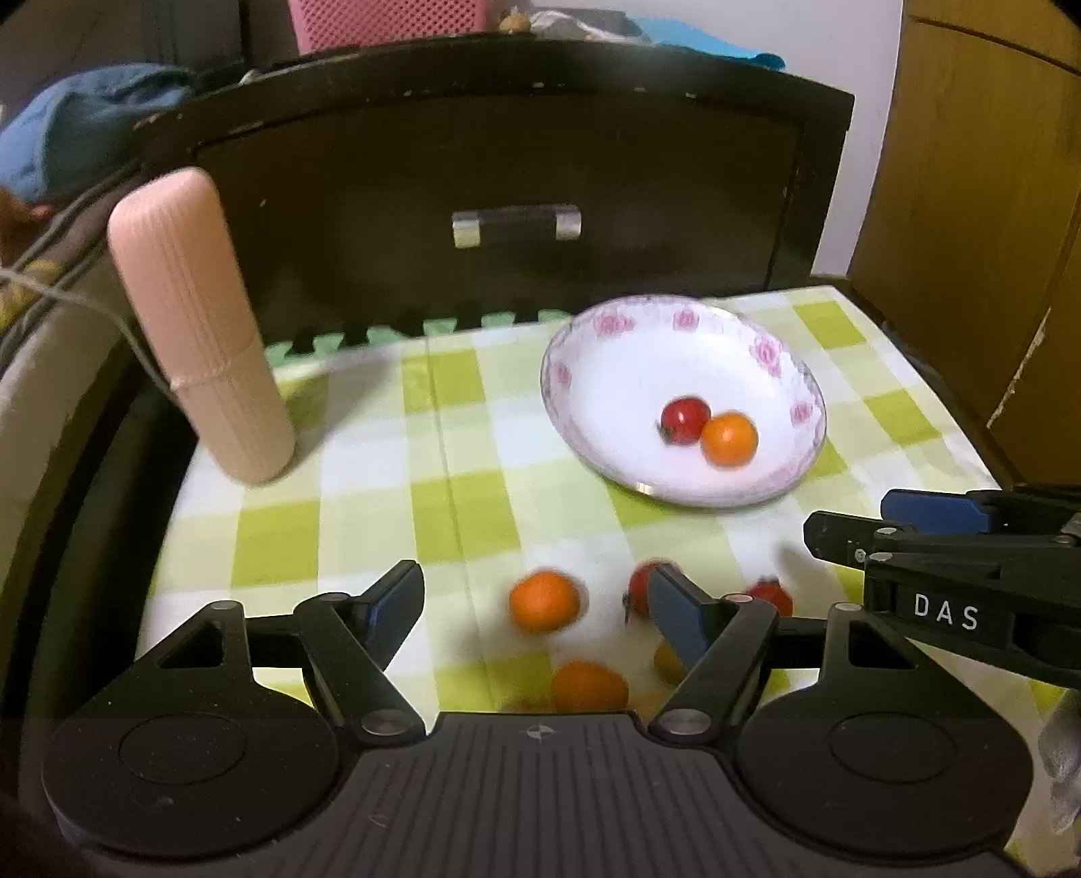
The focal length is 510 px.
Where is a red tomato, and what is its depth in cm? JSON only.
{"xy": [684, 416], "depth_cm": 28.9}
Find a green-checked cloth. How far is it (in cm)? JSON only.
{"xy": [433, 455], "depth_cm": 30.6}
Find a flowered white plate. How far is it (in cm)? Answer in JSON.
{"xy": [628, 354], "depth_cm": 35.0}
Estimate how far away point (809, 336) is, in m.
0.379
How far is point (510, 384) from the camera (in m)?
0.345
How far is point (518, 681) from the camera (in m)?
0.218
